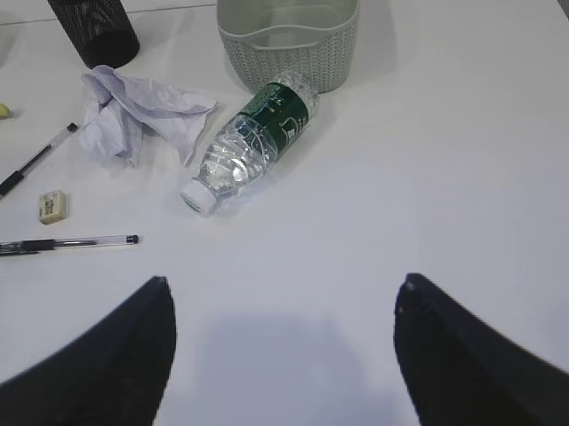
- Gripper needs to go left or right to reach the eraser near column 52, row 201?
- Left.
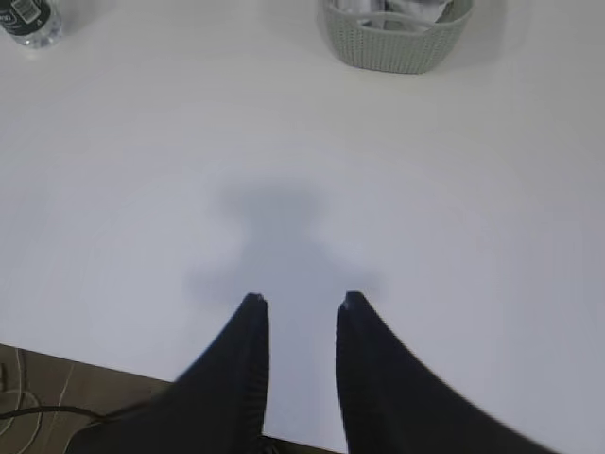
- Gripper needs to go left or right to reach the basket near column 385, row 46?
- Right.
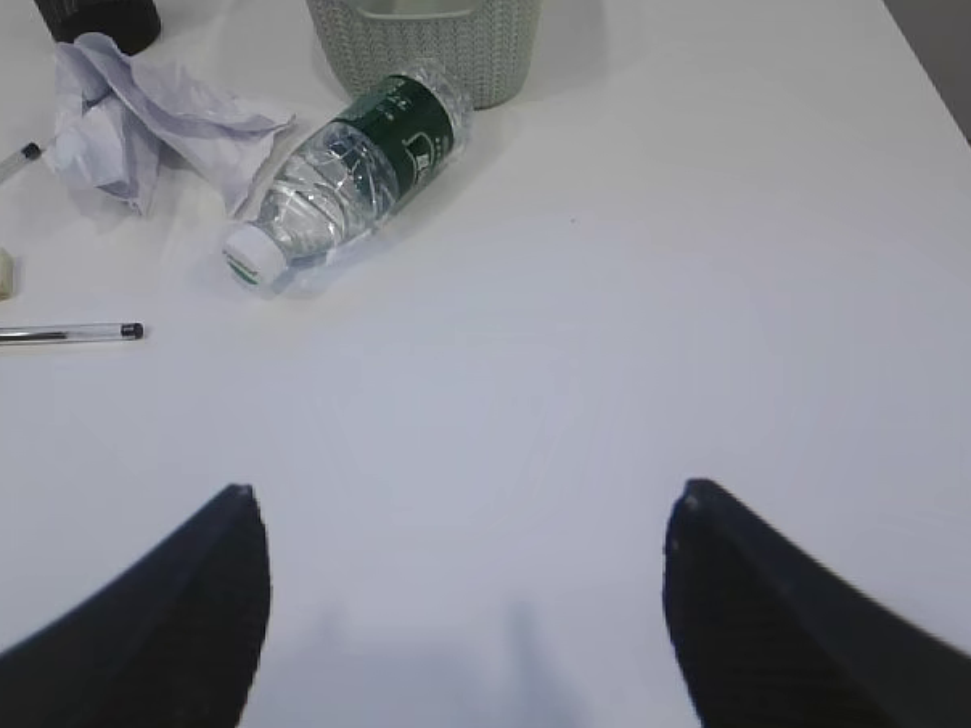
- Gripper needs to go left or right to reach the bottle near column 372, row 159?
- Left.
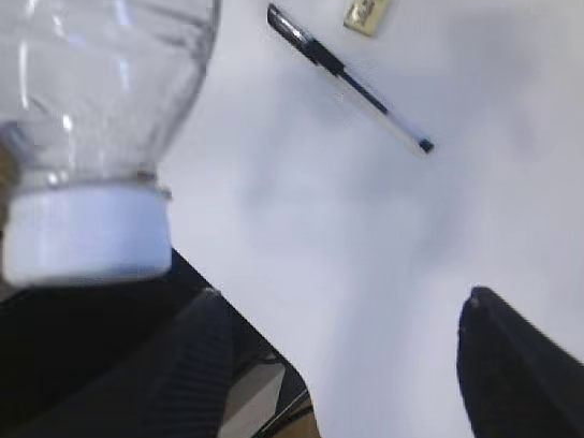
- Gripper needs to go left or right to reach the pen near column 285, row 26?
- Left.
